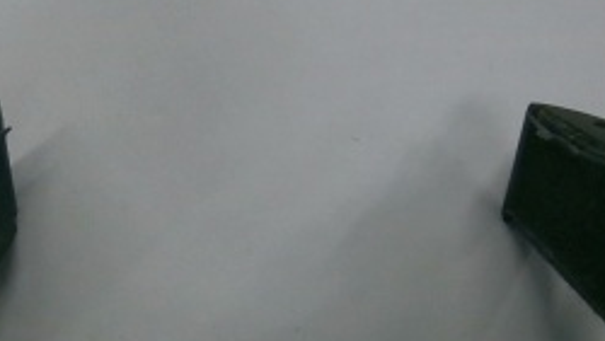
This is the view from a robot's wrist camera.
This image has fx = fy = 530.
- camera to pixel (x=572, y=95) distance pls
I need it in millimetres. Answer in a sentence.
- The distance between the lens and pixel (x=572, y=95) is 118 millimeters.
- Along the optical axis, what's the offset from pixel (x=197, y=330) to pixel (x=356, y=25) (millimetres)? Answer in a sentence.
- The depth of pixel (x=356, y=25) exceeds that of pixel (x=197, y=330) by 27 millimeters.
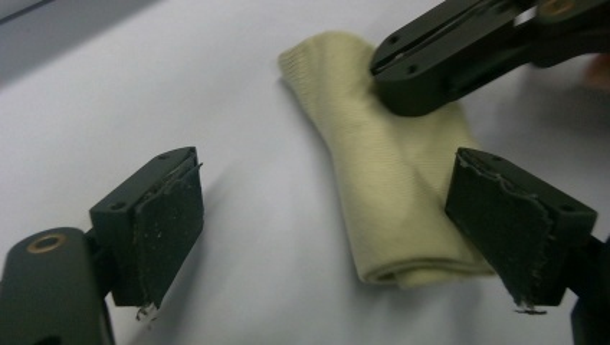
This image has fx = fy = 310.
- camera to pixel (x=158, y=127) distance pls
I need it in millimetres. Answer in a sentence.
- The distance between the lens and pixel (x=158, y=127) is 118 millimeters.
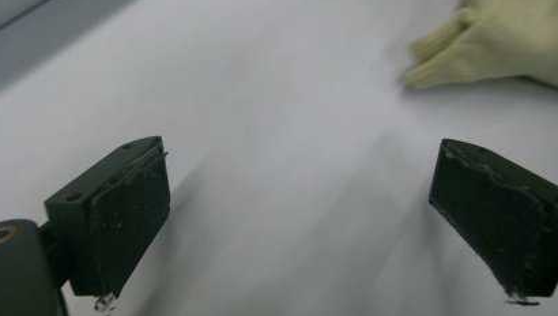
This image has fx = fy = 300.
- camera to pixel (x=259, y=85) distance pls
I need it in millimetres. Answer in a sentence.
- The distance between the lens and pixel (x=259, y=85) is 127 millimeters.
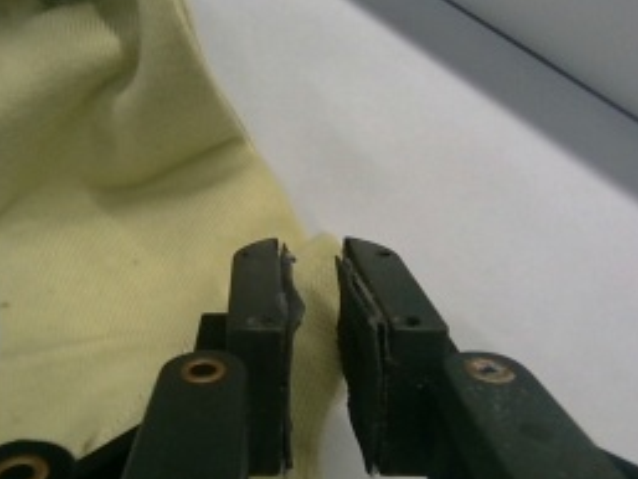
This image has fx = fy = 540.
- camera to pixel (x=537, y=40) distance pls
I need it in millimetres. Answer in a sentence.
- The distance between the lens and pixel (x=537, y=40) is 190 millimeters.
